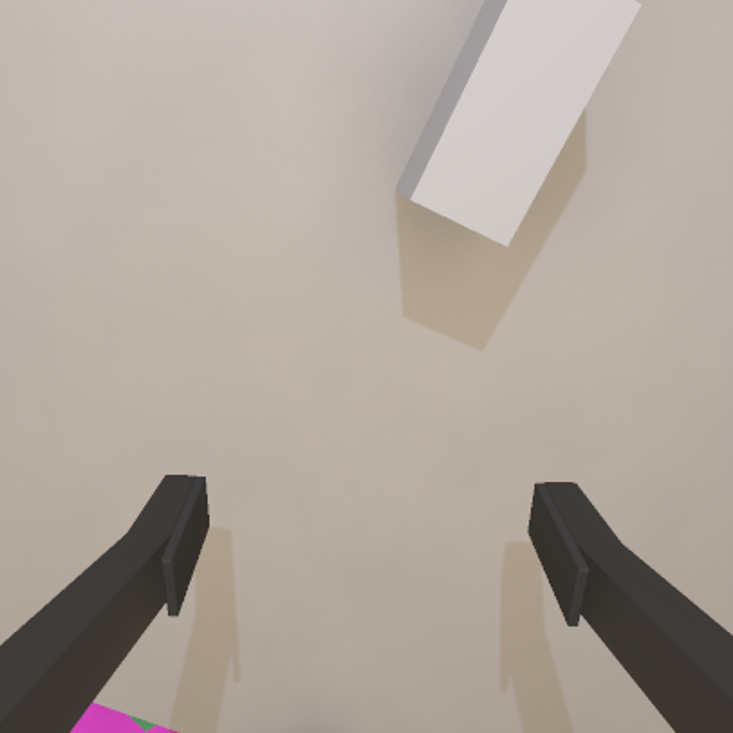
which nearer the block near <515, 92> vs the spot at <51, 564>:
The block near <515, 92>.
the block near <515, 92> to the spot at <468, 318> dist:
7 centimeters.
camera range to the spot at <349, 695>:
23 centimeters.
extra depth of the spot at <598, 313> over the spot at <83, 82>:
3 centimeters.
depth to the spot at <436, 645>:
23 centimeters.
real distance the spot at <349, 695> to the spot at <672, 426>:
15 centimeters.
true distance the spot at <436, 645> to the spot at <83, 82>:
22 centimeters.
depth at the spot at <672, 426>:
20 centimeters.
